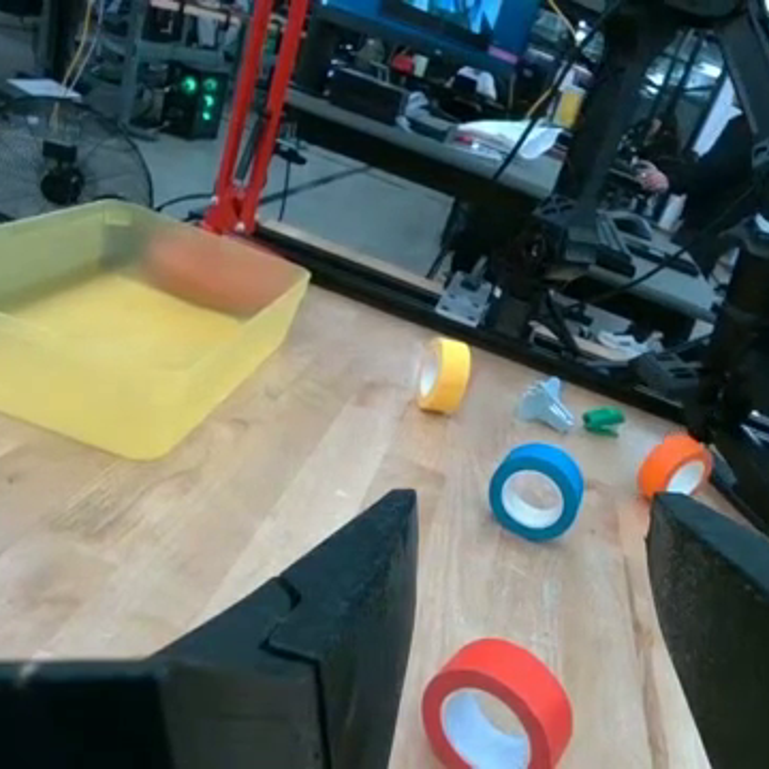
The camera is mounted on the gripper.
If a flash went off at the camera, which object would its light reach last, the red roll located at (494, 669) or the blue tape located at (532, 522)? Return JSON. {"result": "the blue tape"}
To blur out the blue tape located at (532, 522) for privacy, which half of the image should I blur, right or left? Return JSON. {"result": "right"}
Reading the picture as a north-up map, is the yellow tape roll located at (443, 383) further south than the red roll located at (494, 669)? Return JSON. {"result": "no"}
